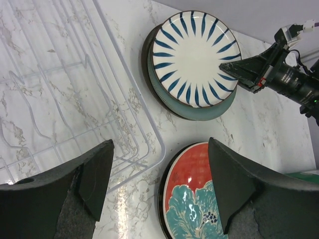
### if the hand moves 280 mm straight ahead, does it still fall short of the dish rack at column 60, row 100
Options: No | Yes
No

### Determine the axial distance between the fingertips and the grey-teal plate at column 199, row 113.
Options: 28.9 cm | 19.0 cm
19.0 cm

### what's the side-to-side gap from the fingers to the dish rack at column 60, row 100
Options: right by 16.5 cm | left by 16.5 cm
left by 16.5 cm

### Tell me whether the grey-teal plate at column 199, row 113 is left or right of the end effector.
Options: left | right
right

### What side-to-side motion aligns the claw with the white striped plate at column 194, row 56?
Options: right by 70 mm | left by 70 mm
right by 70 mm

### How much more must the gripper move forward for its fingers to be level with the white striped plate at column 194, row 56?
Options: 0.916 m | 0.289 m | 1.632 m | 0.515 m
0.289 m

